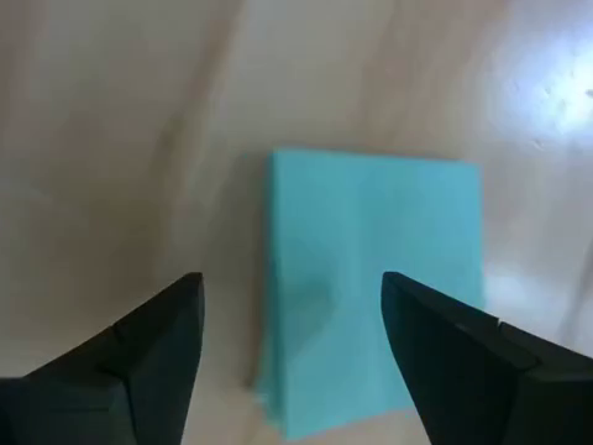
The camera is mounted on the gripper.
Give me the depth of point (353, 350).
Measured from the camera, point (353, 350) is 13.1 centimeters away.
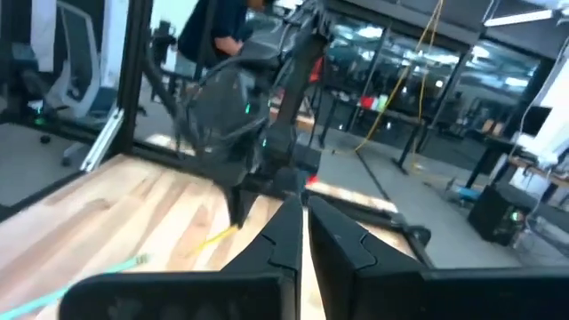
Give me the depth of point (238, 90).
Measured from the camera, point (238, 90) is 32.6 centimeters away.
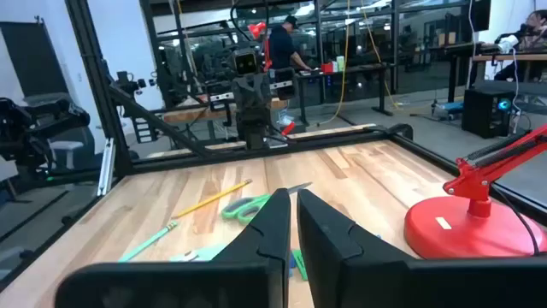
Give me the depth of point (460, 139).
Measured from the camera, point (460, 139) is 293.6 centimeters away.
